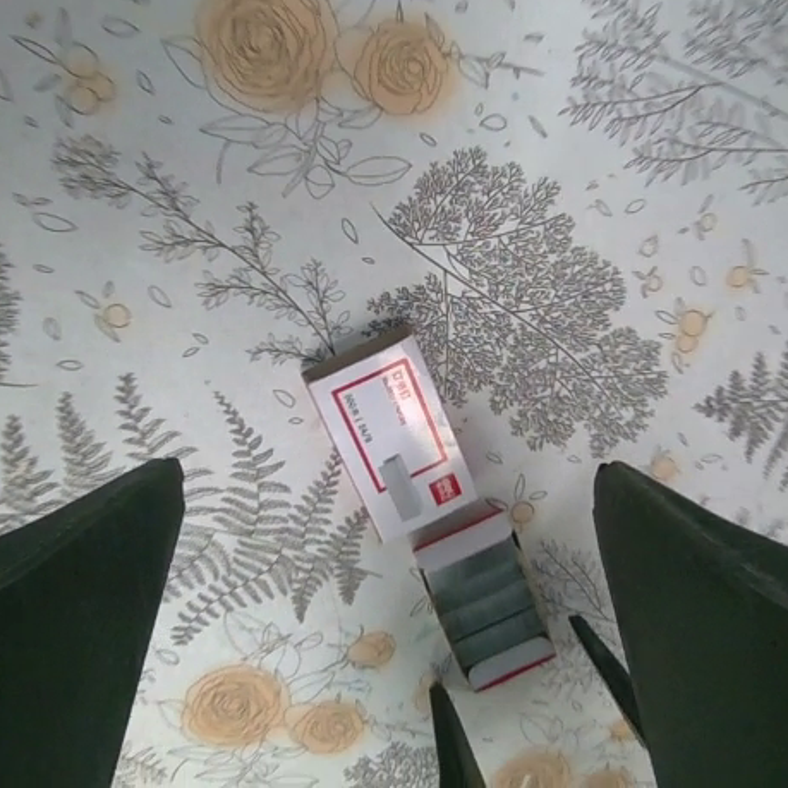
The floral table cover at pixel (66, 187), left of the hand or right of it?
Left

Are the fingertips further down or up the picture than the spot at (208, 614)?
Up

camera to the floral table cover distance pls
0.211 metres

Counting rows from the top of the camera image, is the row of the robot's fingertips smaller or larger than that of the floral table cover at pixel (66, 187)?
Larger

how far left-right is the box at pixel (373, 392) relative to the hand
Left: 0.007 metres

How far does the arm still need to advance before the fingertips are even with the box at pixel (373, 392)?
0.071 metres

